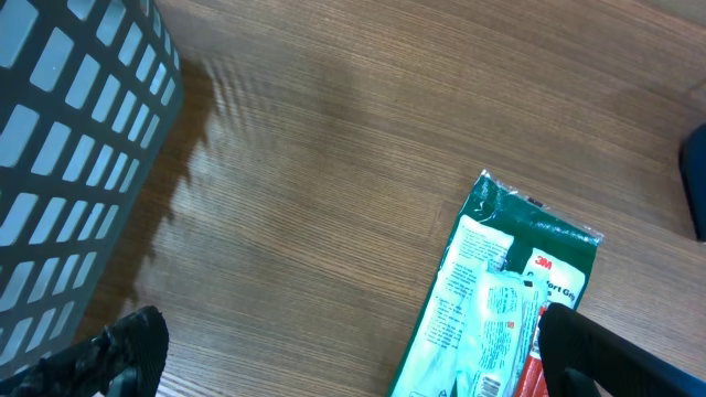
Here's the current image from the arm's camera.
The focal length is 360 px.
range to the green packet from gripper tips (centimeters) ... 27
